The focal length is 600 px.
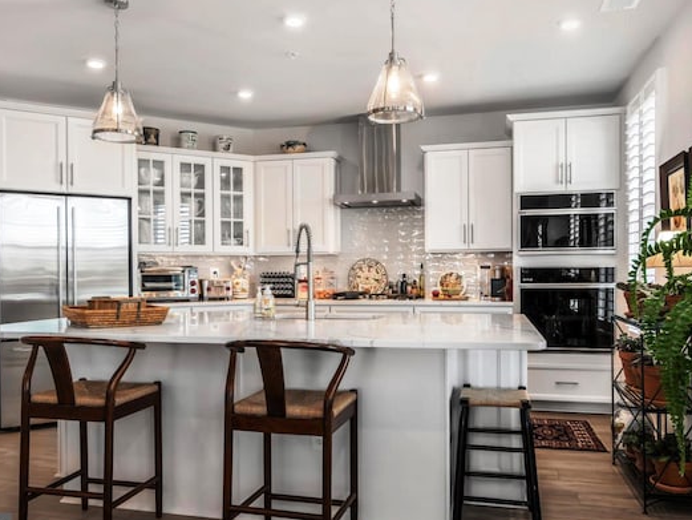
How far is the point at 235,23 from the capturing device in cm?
363

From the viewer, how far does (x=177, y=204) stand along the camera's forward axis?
5.63m

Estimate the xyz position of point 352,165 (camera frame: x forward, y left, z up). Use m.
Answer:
(6.03, -0.07, 0.94)

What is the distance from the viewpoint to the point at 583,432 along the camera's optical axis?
4318 mm

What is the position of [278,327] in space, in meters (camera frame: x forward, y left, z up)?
(2.86, 0.32, -0.32)

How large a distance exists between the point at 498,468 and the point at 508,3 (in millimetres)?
2506

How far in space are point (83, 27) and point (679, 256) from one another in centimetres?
361

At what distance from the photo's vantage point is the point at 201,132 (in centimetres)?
606

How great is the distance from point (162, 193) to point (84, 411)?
3.38 metres

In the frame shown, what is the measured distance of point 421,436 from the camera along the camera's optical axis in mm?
2620

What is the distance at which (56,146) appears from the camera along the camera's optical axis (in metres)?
4.77

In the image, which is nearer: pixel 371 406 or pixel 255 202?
pixel 371 406

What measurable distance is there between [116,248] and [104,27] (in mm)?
1893

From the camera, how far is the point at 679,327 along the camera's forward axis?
4.58 feet

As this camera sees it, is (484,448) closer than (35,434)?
Yes

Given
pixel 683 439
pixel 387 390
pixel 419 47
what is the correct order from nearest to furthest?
pixel 683 439
pixel 387 390
pixel 419 47

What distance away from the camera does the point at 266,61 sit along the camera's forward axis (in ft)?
14.1

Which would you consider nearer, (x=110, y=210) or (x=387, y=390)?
(x=387, y=390)

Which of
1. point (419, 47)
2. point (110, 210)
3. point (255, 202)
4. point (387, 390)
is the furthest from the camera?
point (255, 202)

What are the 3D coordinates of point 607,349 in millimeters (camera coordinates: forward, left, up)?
(4790, -2087, -710)

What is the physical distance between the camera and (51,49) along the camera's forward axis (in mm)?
4027

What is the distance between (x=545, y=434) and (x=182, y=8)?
365 centimetres

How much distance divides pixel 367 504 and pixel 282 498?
0.38 m
